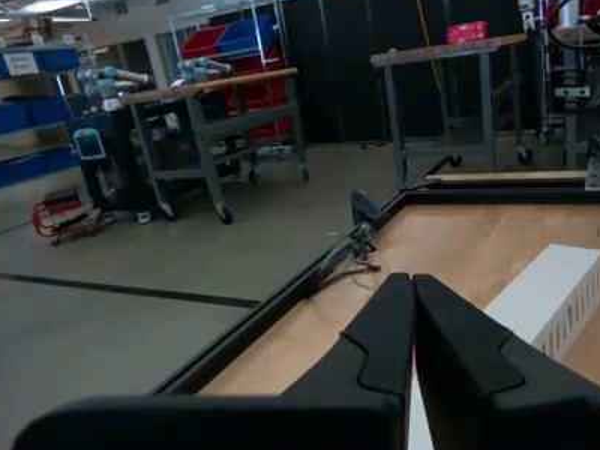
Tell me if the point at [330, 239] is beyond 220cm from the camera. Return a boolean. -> True
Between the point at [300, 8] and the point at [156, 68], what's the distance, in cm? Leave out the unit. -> 201.5
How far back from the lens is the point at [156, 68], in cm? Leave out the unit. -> 601.8
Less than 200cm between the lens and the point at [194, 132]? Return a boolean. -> False
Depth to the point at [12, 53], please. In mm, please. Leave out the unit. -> 5279
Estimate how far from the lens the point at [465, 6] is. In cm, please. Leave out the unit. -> 395.7
